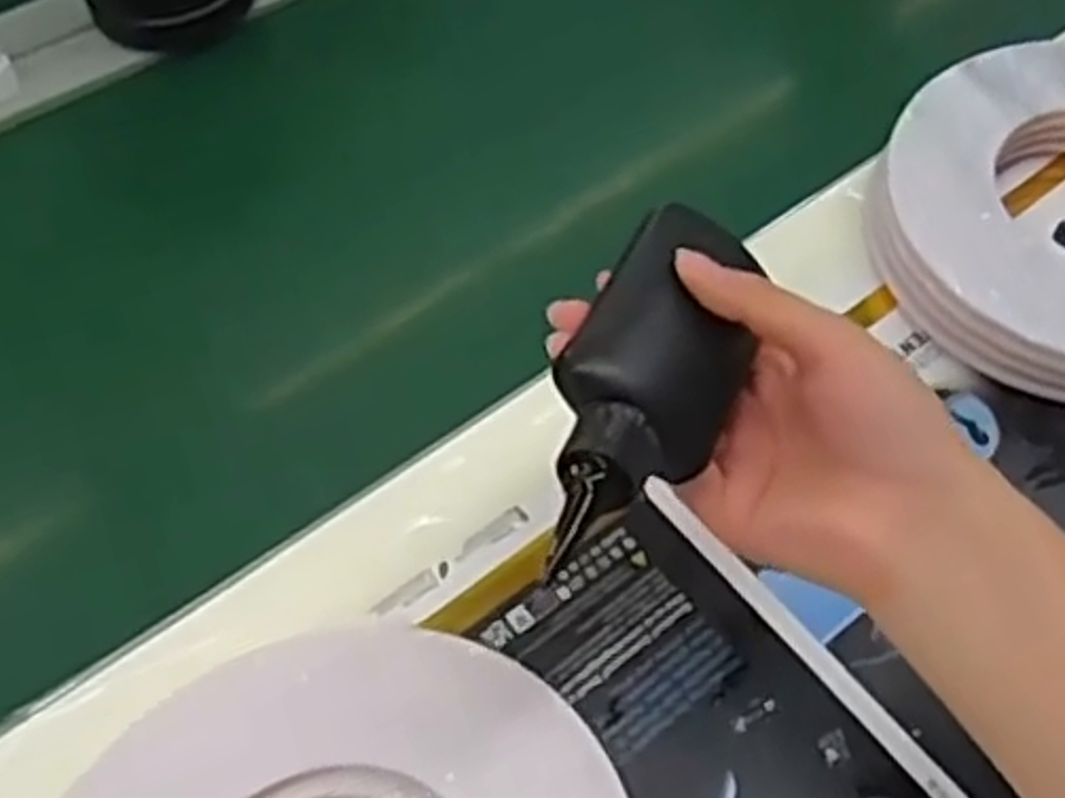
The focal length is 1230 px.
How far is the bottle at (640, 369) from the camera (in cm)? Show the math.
Edge pixels: (748, 254), (544, 578)
Actual size ≈ 11.7 cm
Size in the image = √((748 − 544)² + (578 − 254)²) = 383 px
Distance from the camera = focal length × actual size / size in the image = 1230 × 11.7 / 383 = 37.6 cm
